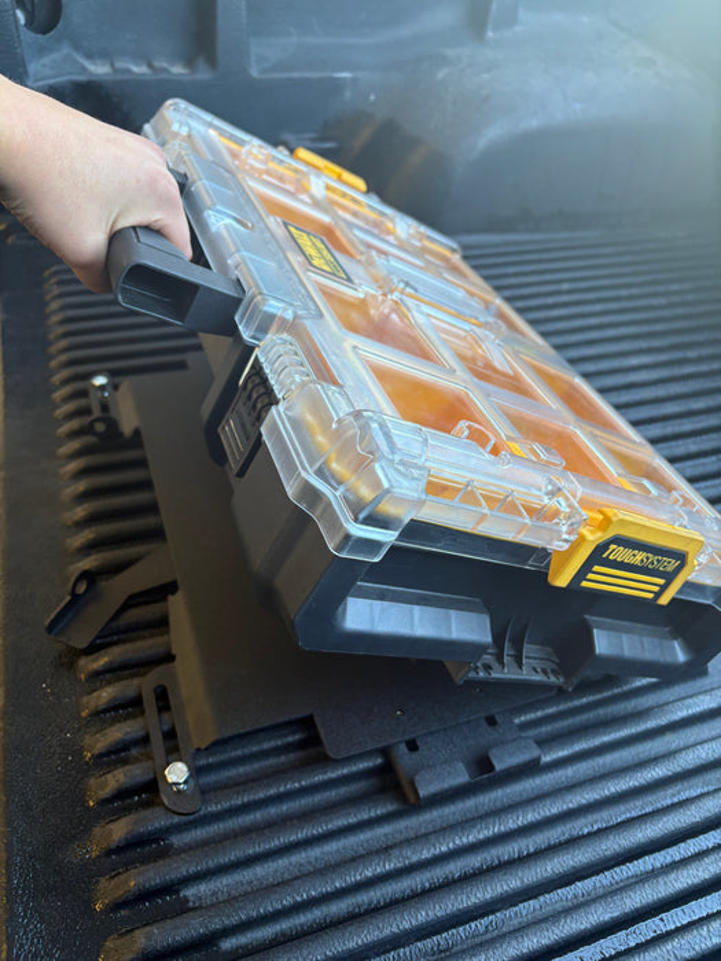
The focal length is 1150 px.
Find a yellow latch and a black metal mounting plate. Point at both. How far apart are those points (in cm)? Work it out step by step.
Yellow latch: at (626, 558), depth ≈ 74.9 cm
Black metal mounting plate: at (252, 636), depth ≈ 81.8 cm
Offset in the image plane ≈ 25.7 cm
Depth offset = 81.8 - 74.9 = 6.9 cm
Total distance = sqrt(offset in the image plane^2 + depth offset^2) = sqrt(25.7^2 + 6.9^2) = 26.6 cm
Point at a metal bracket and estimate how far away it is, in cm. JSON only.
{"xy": [462, 755], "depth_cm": 82.4}
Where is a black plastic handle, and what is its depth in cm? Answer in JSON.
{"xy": [170, 283], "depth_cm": 76.8}
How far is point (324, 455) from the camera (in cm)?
67.3
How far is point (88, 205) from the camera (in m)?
0.747
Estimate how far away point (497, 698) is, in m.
0.853
